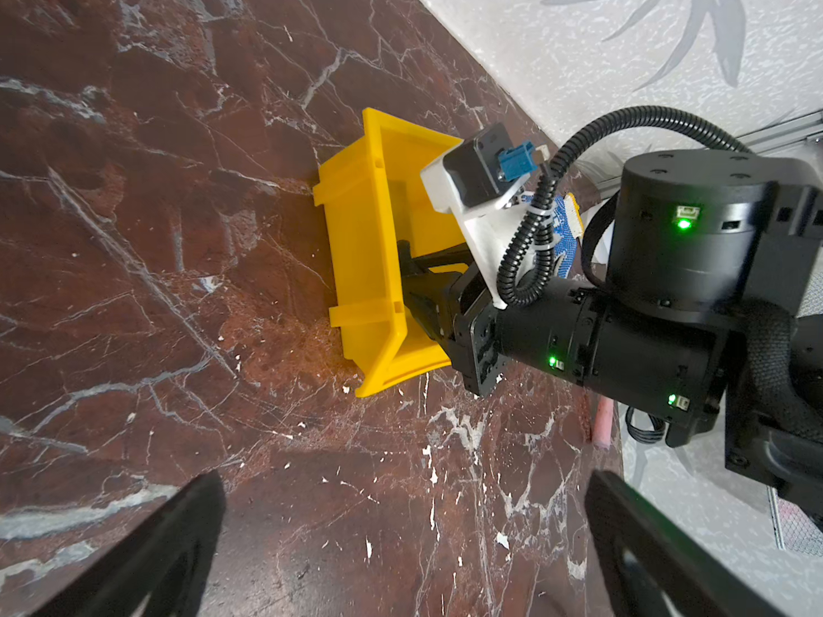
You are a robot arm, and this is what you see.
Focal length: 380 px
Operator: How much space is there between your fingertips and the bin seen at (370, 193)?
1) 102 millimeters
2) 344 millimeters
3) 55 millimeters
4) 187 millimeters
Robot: 4) 187 millimeters
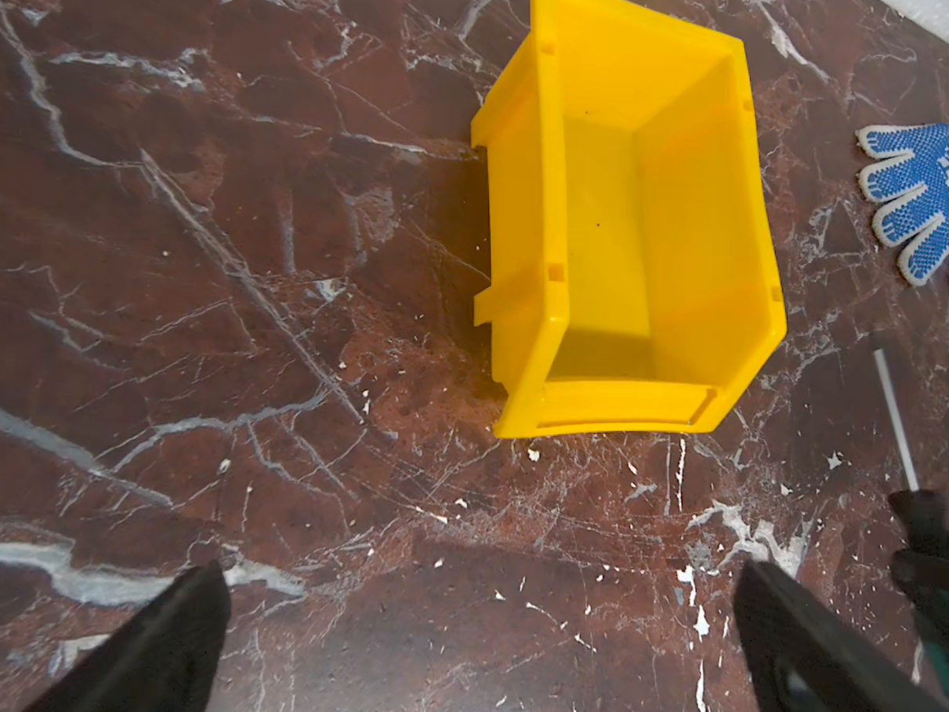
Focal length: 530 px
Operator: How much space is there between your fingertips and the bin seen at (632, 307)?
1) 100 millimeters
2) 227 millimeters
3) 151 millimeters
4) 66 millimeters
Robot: 2) 227 millimeters
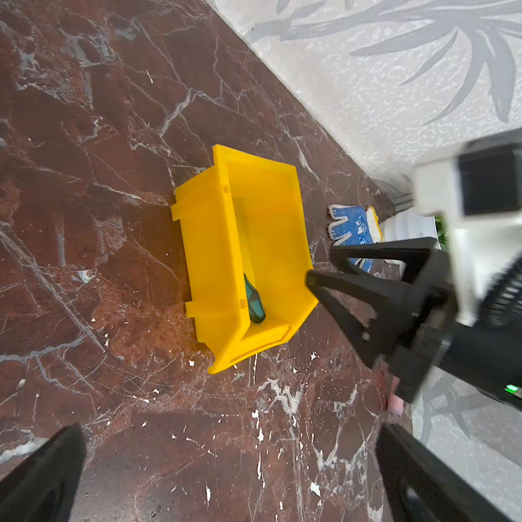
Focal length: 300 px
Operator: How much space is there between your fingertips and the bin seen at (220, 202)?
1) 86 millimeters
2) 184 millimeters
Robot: 2) 184 millimeters
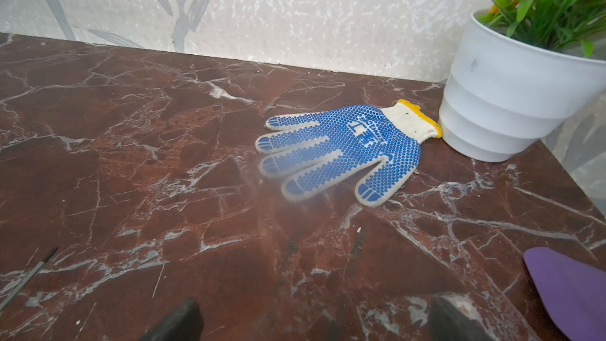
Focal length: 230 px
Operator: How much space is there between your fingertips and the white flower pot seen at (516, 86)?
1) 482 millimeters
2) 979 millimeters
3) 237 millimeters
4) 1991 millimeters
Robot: 3) 237 millimeters
